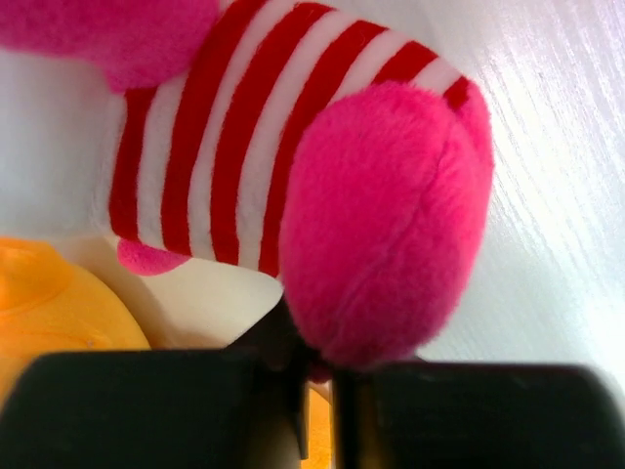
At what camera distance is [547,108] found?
116 mm

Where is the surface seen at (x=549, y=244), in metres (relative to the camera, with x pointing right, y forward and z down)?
(0.083, 0.135, 0.003)

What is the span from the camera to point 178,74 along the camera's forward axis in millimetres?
79

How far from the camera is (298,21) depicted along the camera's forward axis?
0.246ft

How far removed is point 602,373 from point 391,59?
159mm

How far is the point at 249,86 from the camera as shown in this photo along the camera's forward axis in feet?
0.249

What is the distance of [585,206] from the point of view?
0.413 ft

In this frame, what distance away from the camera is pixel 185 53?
7.6 cm

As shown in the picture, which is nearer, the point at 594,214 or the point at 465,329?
the point at 594,214

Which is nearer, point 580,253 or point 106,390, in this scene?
point 106,390

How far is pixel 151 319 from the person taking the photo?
207 mm

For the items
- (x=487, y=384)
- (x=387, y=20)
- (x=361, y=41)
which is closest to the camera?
(x=487, y=384)

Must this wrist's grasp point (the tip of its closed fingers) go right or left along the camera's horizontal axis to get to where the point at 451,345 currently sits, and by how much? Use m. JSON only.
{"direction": "right", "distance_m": 0.058}

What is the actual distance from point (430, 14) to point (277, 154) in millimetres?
73

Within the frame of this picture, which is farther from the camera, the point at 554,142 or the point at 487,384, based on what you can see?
the point at 554,142

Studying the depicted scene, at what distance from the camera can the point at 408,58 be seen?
0.074 m

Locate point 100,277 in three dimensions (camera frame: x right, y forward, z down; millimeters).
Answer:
(-115, 200, 22)

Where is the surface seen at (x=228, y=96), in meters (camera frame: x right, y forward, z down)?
(-0.018, 0.077, -0.028)

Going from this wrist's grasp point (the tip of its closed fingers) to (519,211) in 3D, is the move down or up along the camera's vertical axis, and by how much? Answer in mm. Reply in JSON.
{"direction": "up", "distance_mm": 27}

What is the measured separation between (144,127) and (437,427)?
3.20 inches

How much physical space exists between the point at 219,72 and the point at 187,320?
154mm

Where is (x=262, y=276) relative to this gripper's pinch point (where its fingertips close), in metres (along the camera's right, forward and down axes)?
(-0.026, 0.025, -0.001)

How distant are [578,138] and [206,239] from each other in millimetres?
115

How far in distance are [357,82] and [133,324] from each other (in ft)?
0.545

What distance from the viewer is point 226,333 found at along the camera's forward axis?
19.8 centimetres

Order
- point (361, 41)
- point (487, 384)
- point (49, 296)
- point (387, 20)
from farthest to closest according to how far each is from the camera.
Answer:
point (49, 296) → point (387, 20) → point (361, 41) → point (487, 384)

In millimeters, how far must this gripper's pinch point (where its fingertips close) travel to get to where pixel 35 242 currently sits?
123
